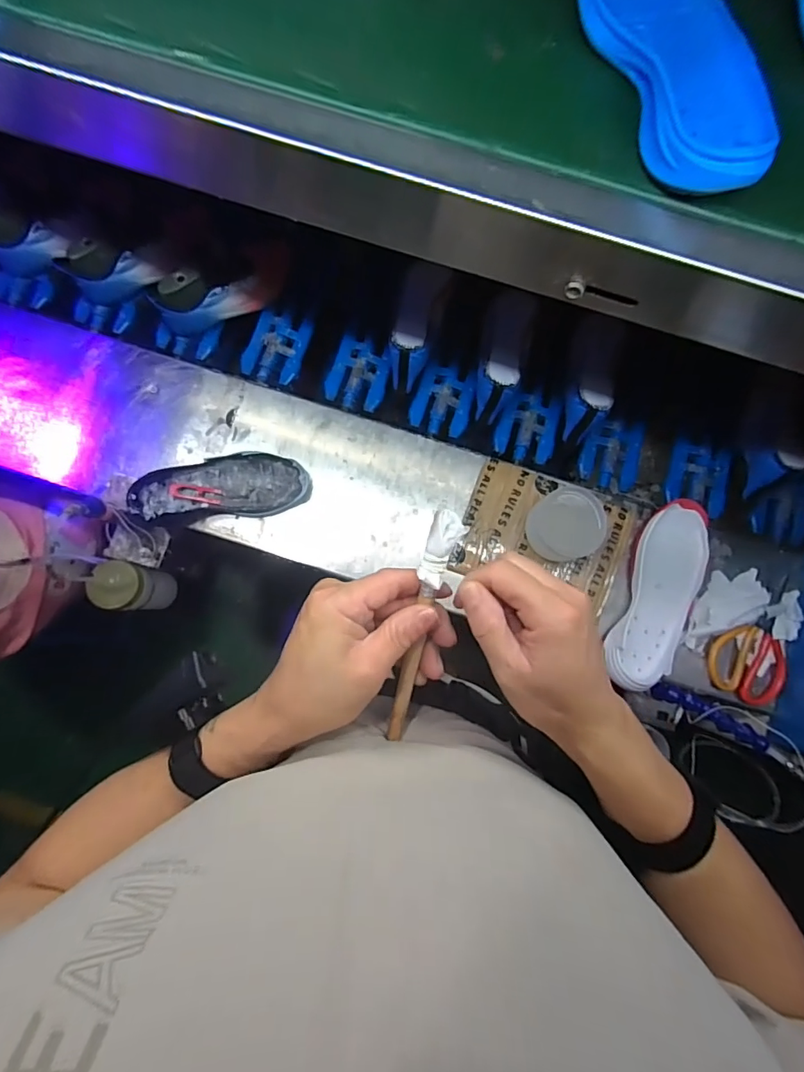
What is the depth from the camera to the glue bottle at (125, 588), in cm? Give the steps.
Edges: (84, 583), (177, 589)
True size across the line of sight ≈ 14.8 cm
Size in the image = √((177 - 84)² + (589 - 583)²) = 93 px
Focal length ≈ 480 px
Depth = focal length × true size / size in the image = 480 × 14.8 / 93 = 76.4 cm
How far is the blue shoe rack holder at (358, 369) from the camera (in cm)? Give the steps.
Edges: (370, 339), (342, 408)
True size across the line of sight ≈ 12.1 cm
Size in the image = √((370 - 342)² + (408 - 339)²) = 74 px
Depth = focal length × true size / size in the image = 480 × 12.1 / 74 = 78.5 cm
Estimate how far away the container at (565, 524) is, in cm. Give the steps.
Edges: (524, 525), (607, 525)
True size across the line of sight ≈ 11.6 cm
Size in the image = 607 - 524 = 83 px
Depth = focal length × true size / size in the image = 480 × 11.6 / 83 = 67.1 cm
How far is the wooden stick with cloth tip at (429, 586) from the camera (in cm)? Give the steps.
Edges: (454, 513), (385, 734)
True size across the line of sight ≈ 15.6 cm
Size in the image = √((454 - 385)² + (734 - 513)²) = 232 px
Depth = focal length × true size / size in the image = 480 × 15.6 / 232 = 32.3 cm
